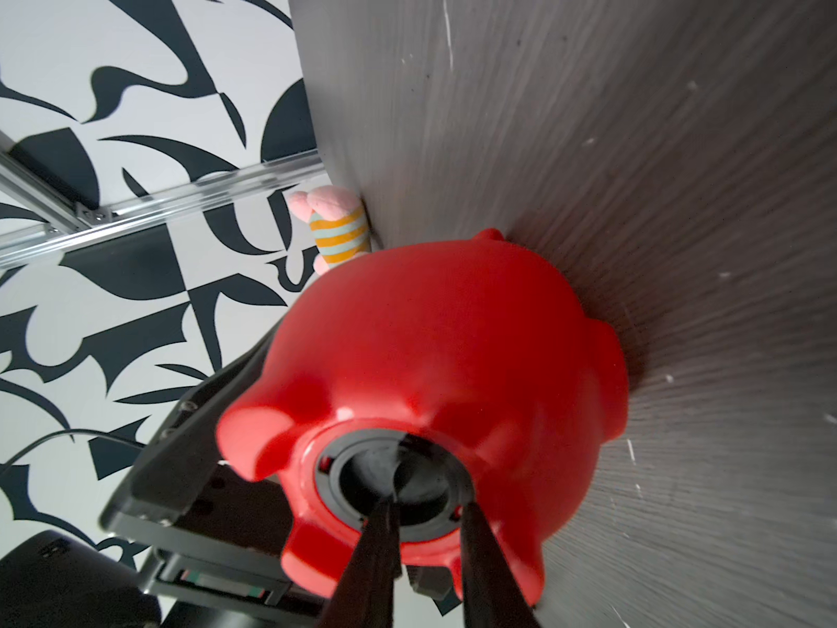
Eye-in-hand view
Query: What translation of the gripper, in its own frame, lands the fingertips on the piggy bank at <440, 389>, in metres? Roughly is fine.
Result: left by 0.00, up by 0.04, forward by 0.00
